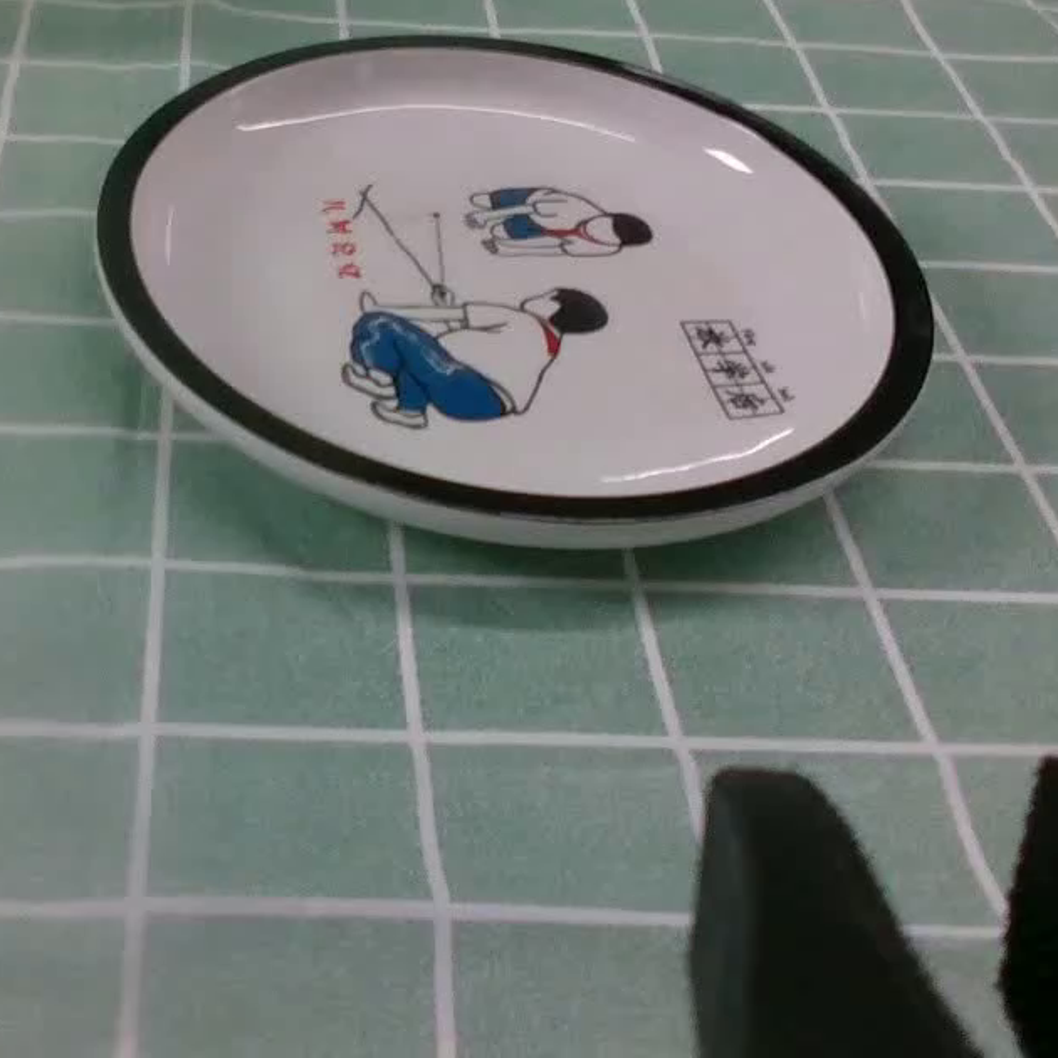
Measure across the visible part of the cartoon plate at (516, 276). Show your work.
Actual size ≈ 19.0 cm
Edges: (95, 230), (930, 356)
Size in pixels = √((930 - 95)² + (356 - 230)²) = 844 px
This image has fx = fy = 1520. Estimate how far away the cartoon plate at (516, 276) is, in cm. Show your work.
Distance from the camera = focal length × actual size / size in pixels = 1520 × 19.0 / 844 = 34.2 cm
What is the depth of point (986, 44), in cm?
51.8
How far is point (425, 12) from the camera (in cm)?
49.2
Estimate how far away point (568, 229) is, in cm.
39.7
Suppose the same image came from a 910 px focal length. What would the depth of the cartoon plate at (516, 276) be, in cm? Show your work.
Distance from the camera = focal length × actual size / size in pixels = 910 × 19.0 / 844 = 20.5 cm
